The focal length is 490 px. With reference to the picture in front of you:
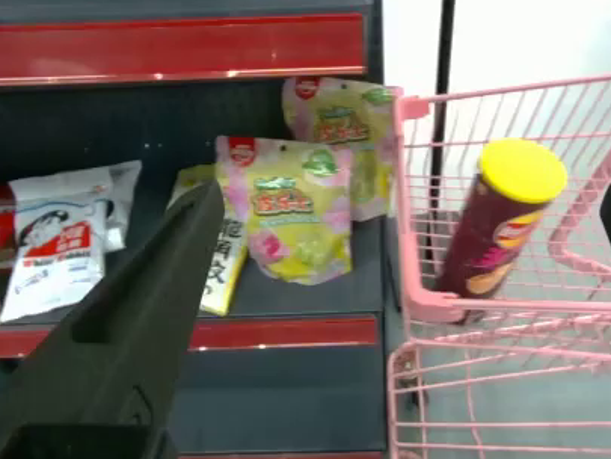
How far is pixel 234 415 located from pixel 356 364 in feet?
0.830

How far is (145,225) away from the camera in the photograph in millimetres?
791

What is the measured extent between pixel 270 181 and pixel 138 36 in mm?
274

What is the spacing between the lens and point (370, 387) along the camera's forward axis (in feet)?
3.210

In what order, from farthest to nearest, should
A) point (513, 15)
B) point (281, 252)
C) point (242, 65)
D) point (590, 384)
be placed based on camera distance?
point (513, 15) > point (590, 384) > point (281, 252) > point (242, 65)

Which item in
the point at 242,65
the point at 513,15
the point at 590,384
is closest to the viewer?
the point at 242,65

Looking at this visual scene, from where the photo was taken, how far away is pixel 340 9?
333mm

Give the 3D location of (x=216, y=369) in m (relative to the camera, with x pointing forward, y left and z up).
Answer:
(1.051, 0.176, -0.284)

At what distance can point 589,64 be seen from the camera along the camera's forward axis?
188.3 cm

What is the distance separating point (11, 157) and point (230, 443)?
0.624 m

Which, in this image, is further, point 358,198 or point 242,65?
point 358,198

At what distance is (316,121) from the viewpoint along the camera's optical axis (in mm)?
690

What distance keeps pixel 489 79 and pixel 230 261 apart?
158.2cm

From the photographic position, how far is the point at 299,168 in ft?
1.930

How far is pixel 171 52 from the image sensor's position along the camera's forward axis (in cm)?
35.3

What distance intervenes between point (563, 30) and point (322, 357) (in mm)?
1884

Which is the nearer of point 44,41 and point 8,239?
point 44,41

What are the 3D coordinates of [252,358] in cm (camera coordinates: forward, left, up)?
(104.4, 10.3, -26.4)

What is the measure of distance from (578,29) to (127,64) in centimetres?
228.1

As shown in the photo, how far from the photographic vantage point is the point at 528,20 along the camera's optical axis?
2.124 m

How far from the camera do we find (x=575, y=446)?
954 mm

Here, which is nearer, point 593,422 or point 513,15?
point 593,422

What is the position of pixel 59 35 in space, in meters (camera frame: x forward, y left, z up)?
(0.360, 0.165, 0.132)
